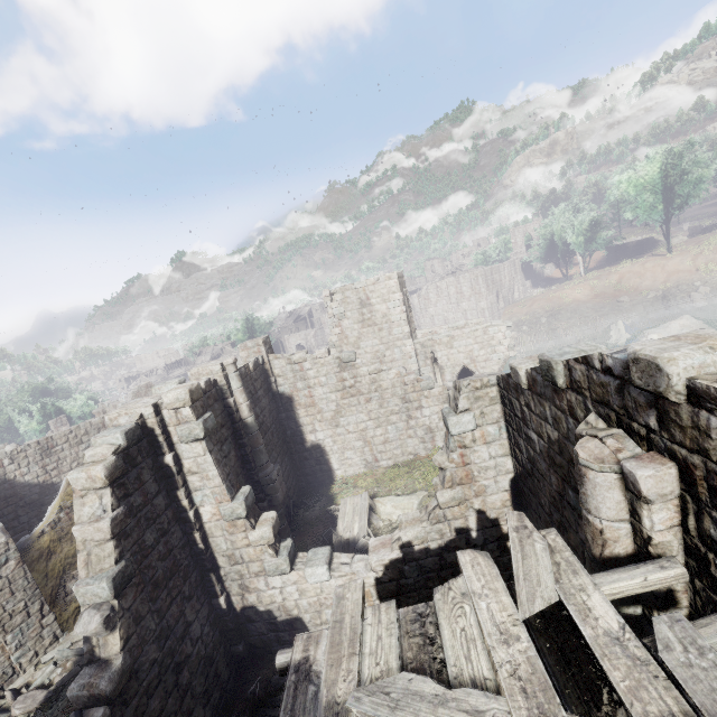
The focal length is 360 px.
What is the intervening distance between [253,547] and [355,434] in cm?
953

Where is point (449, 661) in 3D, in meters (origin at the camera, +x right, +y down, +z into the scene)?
(0.81, 2.69, 3.19)

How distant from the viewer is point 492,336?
74.1 feet

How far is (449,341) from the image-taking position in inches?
910

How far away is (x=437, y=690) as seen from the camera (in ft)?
9.61

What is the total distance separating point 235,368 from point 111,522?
23.5ft

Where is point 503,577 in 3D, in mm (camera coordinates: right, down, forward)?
(3984, 6014, 9844)

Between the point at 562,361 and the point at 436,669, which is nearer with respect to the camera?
the point at 436,669

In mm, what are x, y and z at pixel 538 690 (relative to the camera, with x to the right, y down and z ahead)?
(1365, 2521, 2721)

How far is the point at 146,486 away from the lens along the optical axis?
8.55 meters

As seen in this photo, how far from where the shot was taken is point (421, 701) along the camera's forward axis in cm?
289

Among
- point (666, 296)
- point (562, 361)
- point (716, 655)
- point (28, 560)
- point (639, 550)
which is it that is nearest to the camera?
point (716, 655)

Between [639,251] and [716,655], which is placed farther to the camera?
[639,251]

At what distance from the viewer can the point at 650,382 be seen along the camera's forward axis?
11.4ft

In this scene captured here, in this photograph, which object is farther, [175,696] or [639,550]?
[175,696]

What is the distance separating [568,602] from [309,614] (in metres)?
9.16

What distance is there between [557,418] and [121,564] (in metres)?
8.80

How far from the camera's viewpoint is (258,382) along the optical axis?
17016mm

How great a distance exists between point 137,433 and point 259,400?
26.7 ft

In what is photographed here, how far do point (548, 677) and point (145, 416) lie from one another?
9.34 m

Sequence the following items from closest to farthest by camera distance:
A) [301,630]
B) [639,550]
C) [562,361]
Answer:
[639,550]
[562,361]
[301,630]

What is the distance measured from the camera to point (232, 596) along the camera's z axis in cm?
1021

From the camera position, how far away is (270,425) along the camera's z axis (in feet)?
56.7
